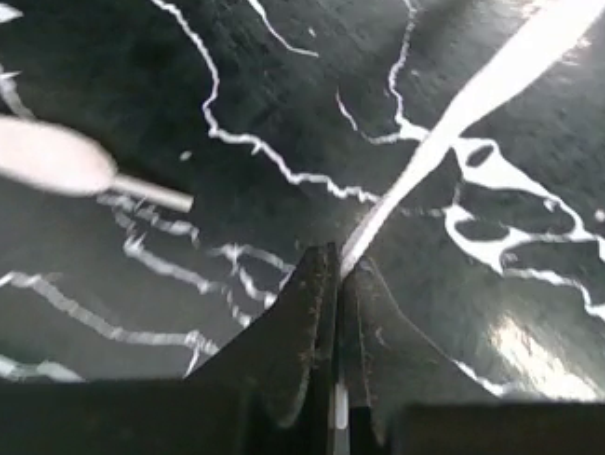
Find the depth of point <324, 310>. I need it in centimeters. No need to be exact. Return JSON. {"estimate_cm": 11}
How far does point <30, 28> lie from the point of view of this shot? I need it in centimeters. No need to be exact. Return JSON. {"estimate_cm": 14}
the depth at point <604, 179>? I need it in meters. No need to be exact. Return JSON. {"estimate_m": 0.17}
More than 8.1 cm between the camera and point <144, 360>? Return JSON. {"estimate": true}
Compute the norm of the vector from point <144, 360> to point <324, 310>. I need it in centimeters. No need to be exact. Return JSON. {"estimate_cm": 9}
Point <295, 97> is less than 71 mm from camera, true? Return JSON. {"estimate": false}
